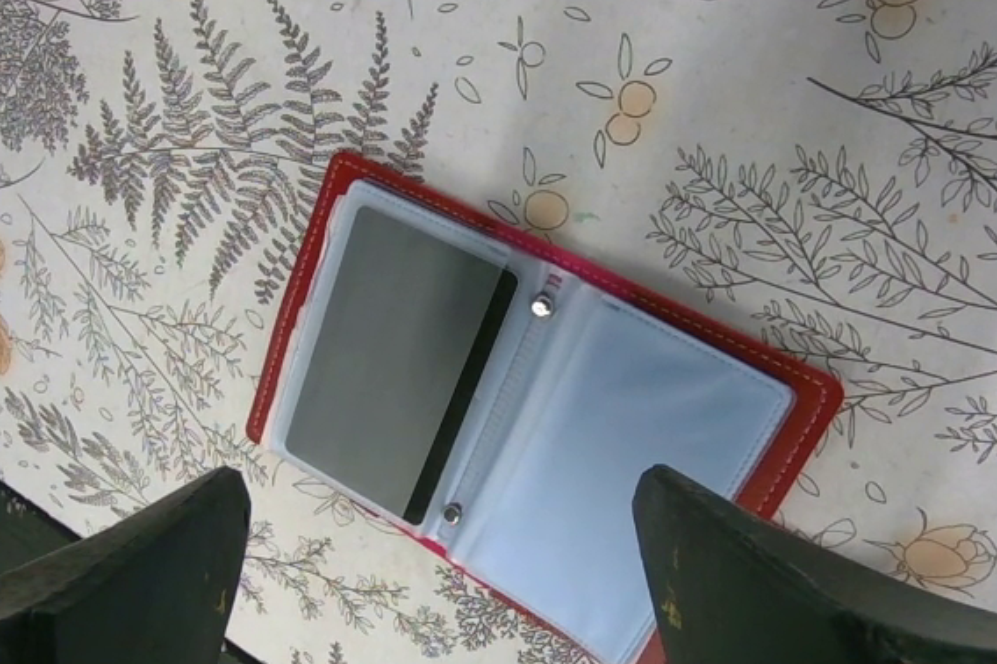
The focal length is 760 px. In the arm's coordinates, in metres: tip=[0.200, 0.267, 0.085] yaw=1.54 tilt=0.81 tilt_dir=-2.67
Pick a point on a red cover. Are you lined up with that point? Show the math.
Red cover: pixel (817, 390)
Where the gripper would land if lowered straight down: (558, 412)
Gap right in the picture ≈ 0.065 m
Gap up in the picture ≈ 0.011 m
Picture right, in the arm's axes = (cos(yaw), sin(yaw)) = (cos(1.54), sin(1.54)) = (0.031, 1.000)
Picture up, in the arm's axes = (-sin(yaw), cos(yaw)) = (-1.000, 0.031)
Move = gap right · picture right + gap up · picture up = 0.065 · (0.031, 1.000) + 0.011 · (-1.000, 0.031) = (-0.009, 0.065) m
Target = tip + move = (0.200, 0.267) + (-0.009, 0.065) = (0.191, 0.332) m
Length of the move = √((-0.009)² + 0.065²) = 0.066 m
Lined up (within 0.02 m)? 0.066 ≥ 0.02, so no
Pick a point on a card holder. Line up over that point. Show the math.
Card holder: pixel (527, 380)
Where the gripper would land if lowered straight down: (558, 412)
Gap right in the picture ≈ -0.009 m
Gap up in the picture ≈ 0.009 m
Picture right, in the arm's axes = (cos(yaw), sin(yaw)) = (cos(1.54), sin(1.54)) = (0.031, 1.000)
Picture up, in the arm's axes = (-sin(yaw), cos(yaw)) = (-1.000, 0.031)
Move = gap right · picture right + gap up · picture up = -0.009 · (0.031, 1.000) + 0.009 · (-1.000, 0.031) = (-0.009, -0.009) m
Target = tip + move = (0.200, 0.267) + (-0.009, -0.009) = (0.191, 0.258) m
Length of the move = √((-0.009)² + (-0.009)²) = 0.013 m
Already lined up (within 0.02 m)? 0.013 < 0.02, so yes
